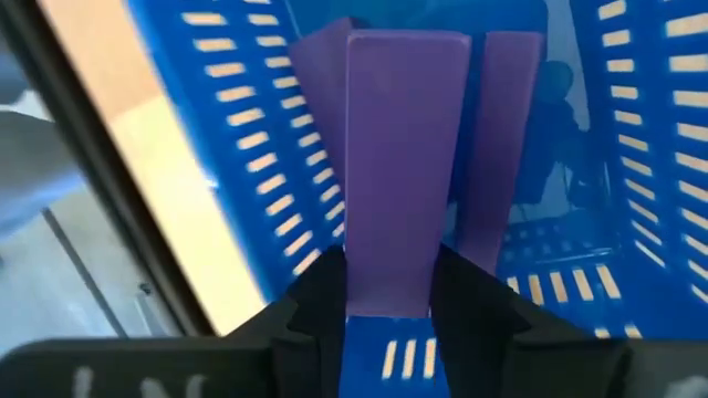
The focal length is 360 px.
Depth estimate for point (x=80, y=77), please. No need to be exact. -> I'd estimate 17 centimeters.
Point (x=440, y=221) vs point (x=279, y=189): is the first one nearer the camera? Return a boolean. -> true
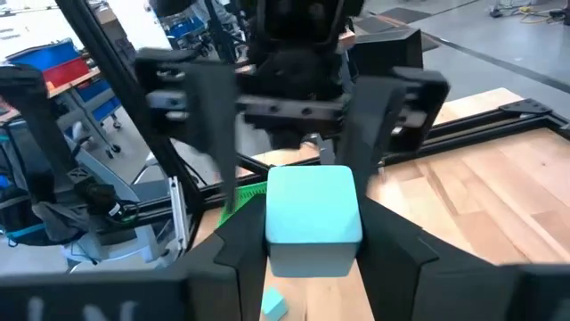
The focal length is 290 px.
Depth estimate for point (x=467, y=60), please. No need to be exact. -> I'd estimate 280 centimeters.
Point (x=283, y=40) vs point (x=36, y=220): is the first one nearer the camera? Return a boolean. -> true
